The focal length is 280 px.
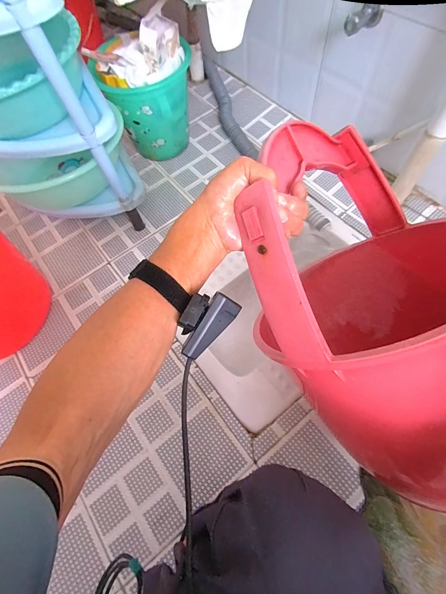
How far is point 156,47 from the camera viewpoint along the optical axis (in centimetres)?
63.0

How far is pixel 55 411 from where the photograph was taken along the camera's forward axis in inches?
8.48

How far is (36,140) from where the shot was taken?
57.1 centimetres

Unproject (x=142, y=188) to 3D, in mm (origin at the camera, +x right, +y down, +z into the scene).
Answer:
(-208, -281, 728)

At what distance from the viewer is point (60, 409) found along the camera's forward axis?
21.6 cm

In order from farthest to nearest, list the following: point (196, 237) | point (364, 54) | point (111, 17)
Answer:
1. point (111, 17)
2. point (364, 54)
3. point (196, 237)

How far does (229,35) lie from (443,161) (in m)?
0.547

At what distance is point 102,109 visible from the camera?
55.1 centimetres

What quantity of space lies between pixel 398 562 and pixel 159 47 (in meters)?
1.101

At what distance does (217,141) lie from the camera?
915 millimetres

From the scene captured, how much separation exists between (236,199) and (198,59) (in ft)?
3.305

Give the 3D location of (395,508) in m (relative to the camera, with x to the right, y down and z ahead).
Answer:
(0.295, 0.363, 0.484)

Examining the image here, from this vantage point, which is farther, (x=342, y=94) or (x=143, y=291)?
(x=342, y=94)

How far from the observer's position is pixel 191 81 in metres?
1.016

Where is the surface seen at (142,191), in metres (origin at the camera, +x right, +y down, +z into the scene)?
(-0.206, -0.270, 0.724)

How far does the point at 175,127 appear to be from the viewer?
810 millimetres

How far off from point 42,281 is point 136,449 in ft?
1.461

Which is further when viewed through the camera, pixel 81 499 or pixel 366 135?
pixel 366 135

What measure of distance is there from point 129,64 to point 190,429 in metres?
0.829

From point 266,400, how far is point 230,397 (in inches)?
2.98

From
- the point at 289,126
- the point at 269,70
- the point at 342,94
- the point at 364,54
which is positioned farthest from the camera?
the point at 269,70

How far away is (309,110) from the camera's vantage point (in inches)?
33.68
